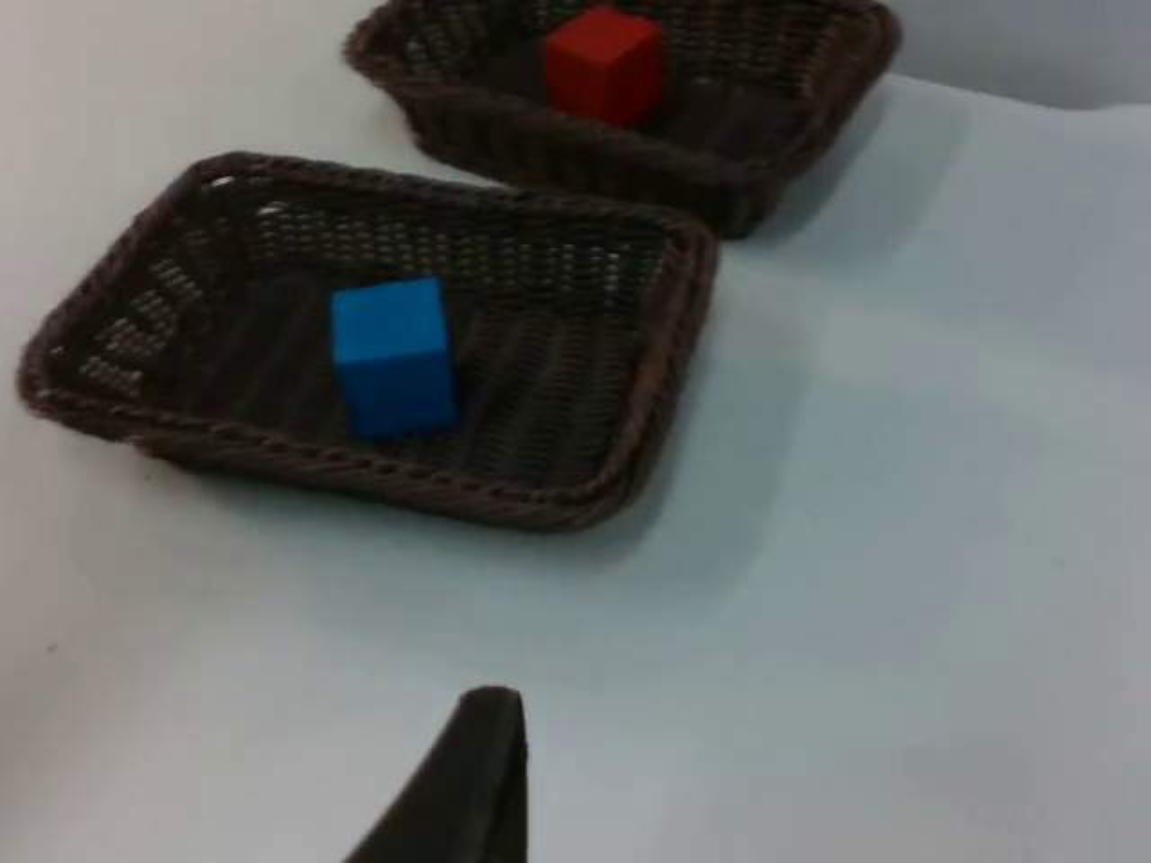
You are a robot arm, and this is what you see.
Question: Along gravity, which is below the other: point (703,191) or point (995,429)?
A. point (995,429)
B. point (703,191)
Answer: A

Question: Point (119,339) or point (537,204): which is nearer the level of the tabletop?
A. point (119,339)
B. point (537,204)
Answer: A

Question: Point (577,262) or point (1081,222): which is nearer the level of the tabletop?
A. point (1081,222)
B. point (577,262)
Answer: A

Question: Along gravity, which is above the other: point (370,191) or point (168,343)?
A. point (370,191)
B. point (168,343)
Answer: A

